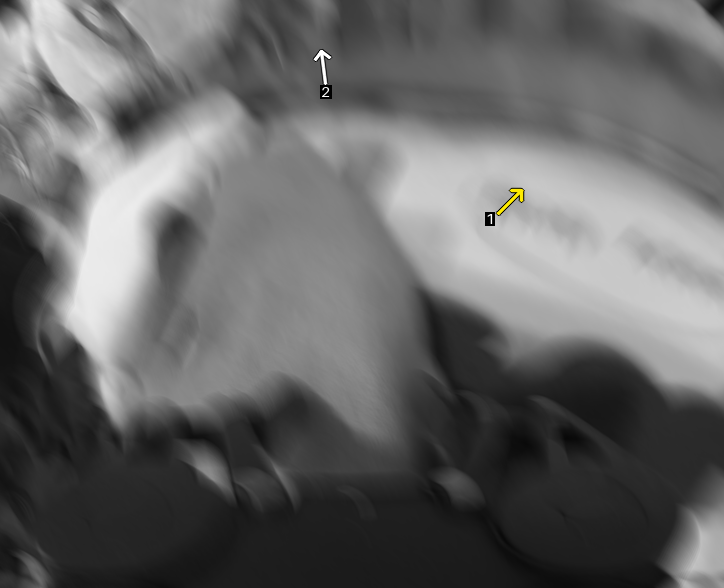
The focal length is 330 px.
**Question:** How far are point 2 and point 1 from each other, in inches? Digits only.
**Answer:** 8.5

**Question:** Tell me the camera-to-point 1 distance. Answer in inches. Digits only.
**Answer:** 8.2

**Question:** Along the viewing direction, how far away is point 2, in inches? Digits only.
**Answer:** 9.4

